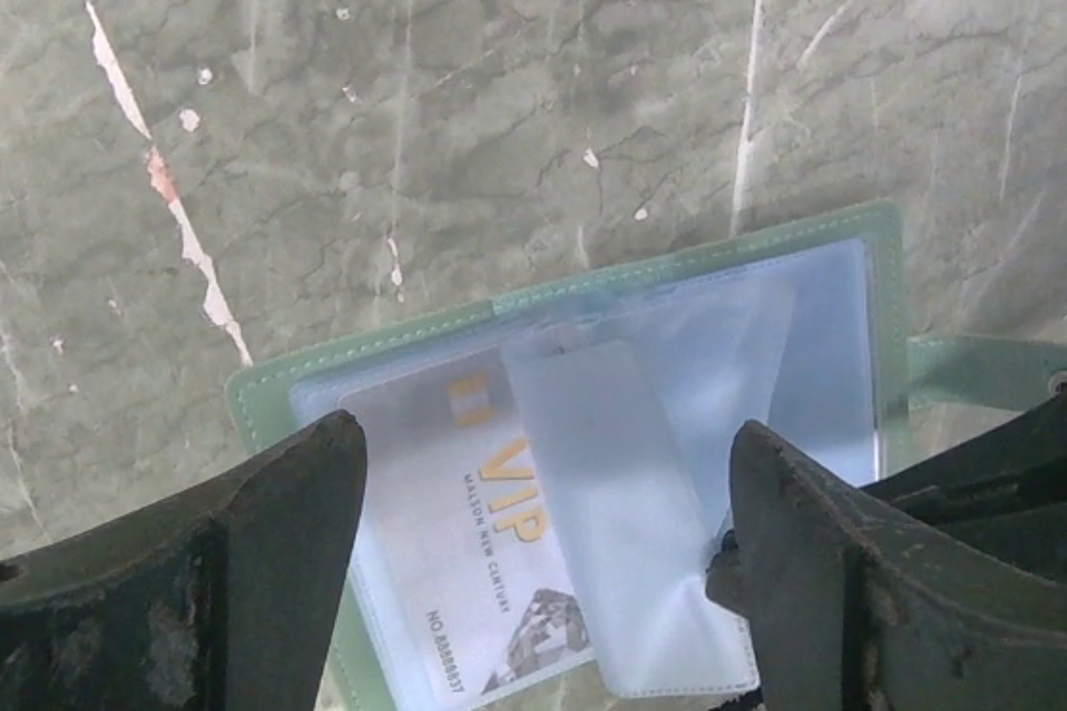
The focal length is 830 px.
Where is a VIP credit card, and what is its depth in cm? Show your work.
Location: (488, 625)
Edge pixels: (383, 559), (546, 509)
Size in pixels = √((546 - 383)² + (559 - 509)²) = 170 px
Real size ≈ 3.8 cm
Distance = focal length · real size / size in pixels = 830 · 3.8 / 170 = 18.6 cm
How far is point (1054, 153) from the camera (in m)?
0.22
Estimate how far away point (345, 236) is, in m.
0.17
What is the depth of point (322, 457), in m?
0.12
